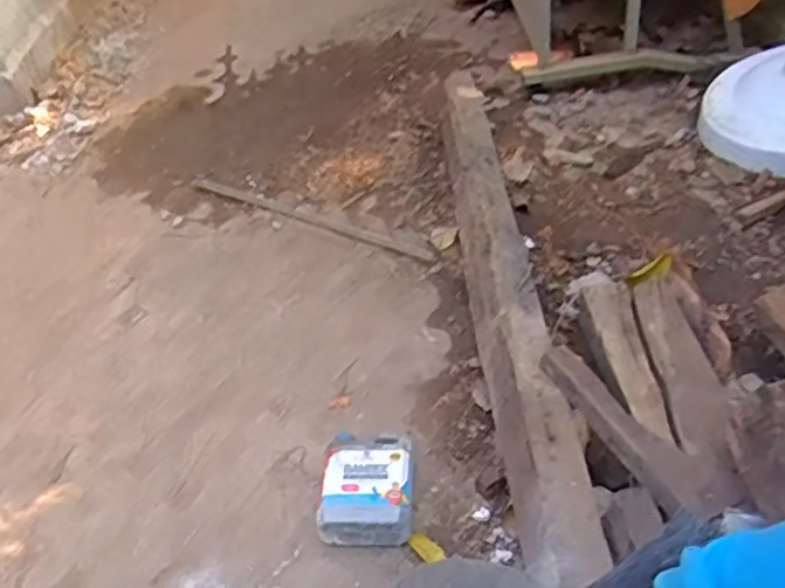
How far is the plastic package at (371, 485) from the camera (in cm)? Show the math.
Endpoints: (378, 437), (378, 548)
Physical span ≈ 15.6 cm
Apparent span = 548 − 437 = 111 px
Focal length ≈ 730 px
Distance = focal length × physical span ÷ apparent span = 730 × 15.6 ÷ 111 = 102.6 cm
